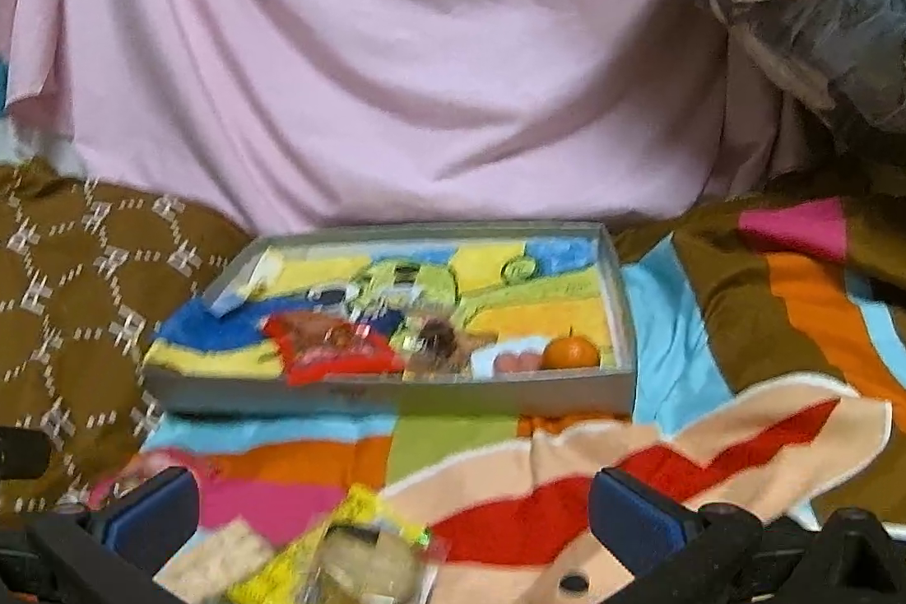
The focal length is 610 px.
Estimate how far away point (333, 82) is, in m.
0.631
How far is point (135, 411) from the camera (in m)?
0.445
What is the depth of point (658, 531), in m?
0.097
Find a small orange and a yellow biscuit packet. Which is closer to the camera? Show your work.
Small orange: at (564, 353), depth: about 36.1 cm
Yellow biscuit packet: at (267, 598), depth: about 28.8 cm
Depths: 28.8 < 36.1
Answer: yellow biscuit packet
